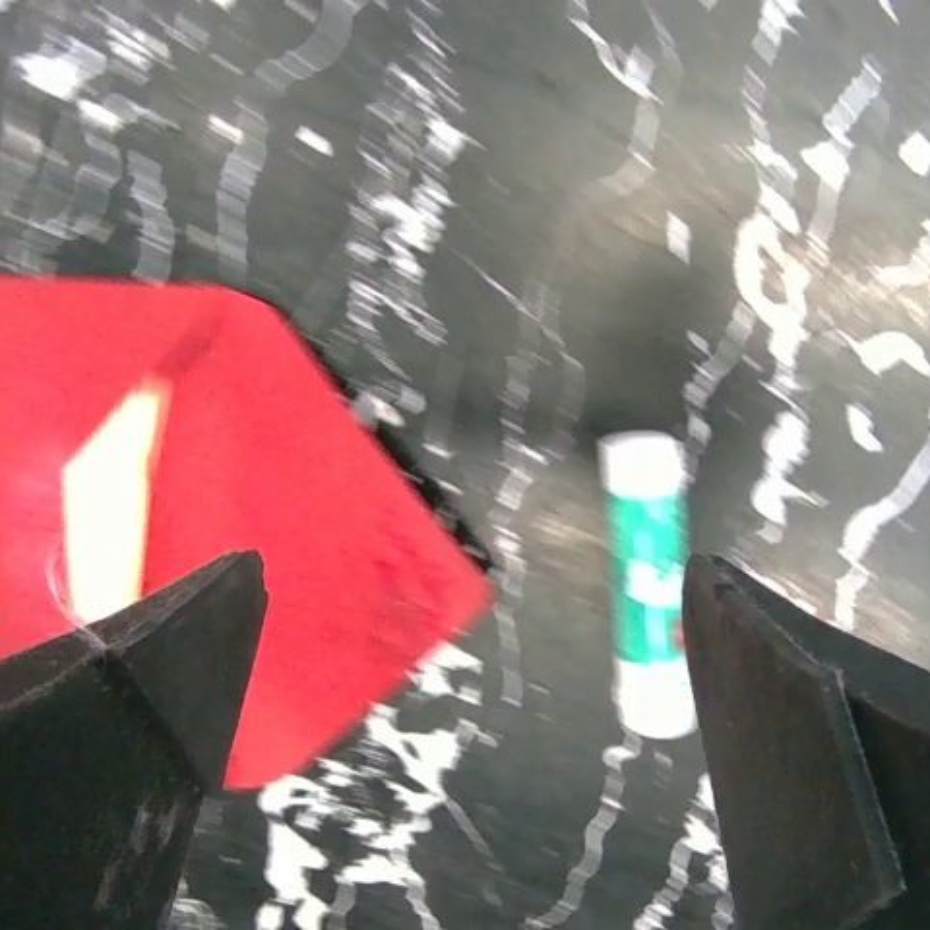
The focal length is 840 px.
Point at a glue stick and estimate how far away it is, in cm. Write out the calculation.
Position in the image: (644, 465)
Edges: (640, 432), (654, 737)
Apparent span = sqrt((654 - 640)^2 + (737 - 432)^2) = 305 px
Physical span: about 8.6 cm
Distance from the camera = focal length * physical span / apparent span = 840 * 8.6 / 305 = 23.7 cm
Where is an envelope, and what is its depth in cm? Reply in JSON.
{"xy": [148, 440], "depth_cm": 25.9}
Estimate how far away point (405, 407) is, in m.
0.243
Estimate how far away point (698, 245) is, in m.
0.217
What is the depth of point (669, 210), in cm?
21.7
